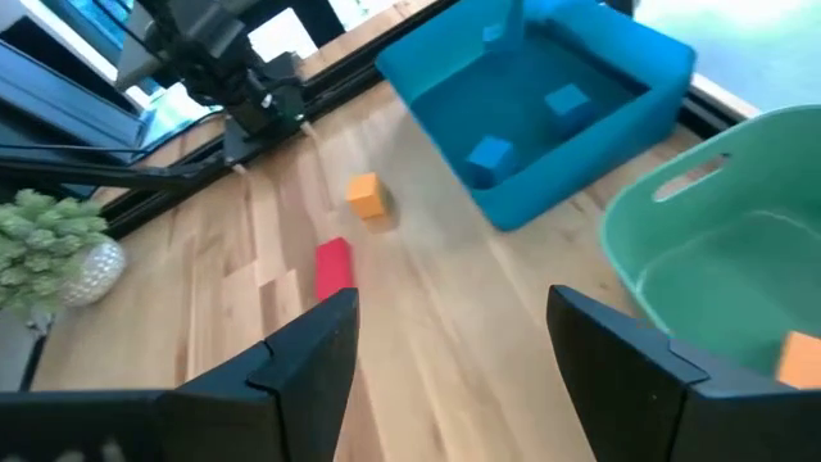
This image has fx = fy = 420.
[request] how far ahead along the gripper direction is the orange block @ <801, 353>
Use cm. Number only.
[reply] 8.2
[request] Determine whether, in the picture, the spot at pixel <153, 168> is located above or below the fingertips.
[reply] above
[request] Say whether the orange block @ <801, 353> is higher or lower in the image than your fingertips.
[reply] lower
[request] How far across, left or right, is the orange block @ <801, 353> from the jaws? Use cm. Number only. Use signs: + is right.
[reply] 18.7
